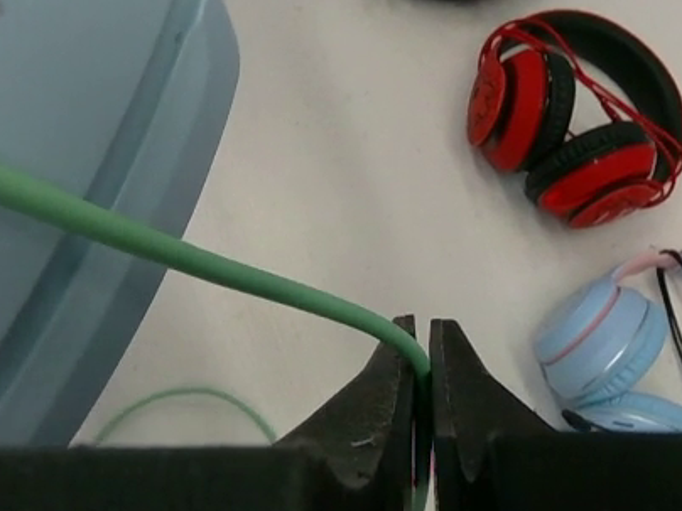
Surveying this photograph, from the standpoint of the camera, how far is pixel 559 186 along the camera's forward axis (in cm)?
42.1

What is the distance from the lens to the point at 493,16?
535mm

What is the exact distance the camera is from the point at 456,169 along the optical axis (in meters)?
0.482

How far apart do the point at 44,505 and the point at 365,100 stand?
47.1 cm

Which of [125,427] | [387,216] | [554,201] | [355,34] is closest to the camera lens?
[125,427]

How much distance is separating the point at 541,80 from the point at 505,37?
0.228 feet

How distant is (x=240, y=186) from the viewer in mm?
457

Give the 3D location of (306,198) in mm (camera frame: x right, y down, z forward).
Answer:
(-22, -40, 460)

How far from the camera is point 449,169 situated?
48.1 centimetres

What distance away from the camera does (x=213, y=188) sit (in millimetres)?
454

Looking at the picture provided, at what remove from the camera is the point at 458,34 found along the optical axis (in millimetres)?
524

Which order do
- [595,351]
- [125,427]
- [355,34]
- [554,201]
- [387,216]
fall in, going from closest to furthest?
[595,351], [125,427], [554,201], [387,216], [355,34]

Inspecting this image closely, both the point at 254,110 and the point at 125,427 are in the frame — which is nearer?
the point at 125,427

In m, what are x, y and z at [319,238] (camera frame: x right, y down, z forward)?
(-0.013, -0.012, 0.451)

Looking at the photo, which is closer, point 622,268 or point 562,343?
point 562,343

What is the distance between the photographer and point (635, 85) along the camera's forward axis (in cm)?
51.0

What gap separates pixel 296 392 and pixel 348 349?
0.041 meters

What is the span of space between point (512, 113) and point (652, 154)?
0.099 m

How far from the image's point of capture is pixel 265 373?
1.371ft

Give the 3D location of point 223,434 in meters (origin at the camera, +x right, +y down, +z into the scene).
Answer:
(-0.067, 0.104, 0.404)

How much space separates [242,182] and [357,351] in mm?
137

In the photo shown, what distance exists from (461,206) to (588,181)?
0.095m

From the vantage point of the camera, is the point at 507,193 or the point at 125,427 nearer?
the point at 125,427
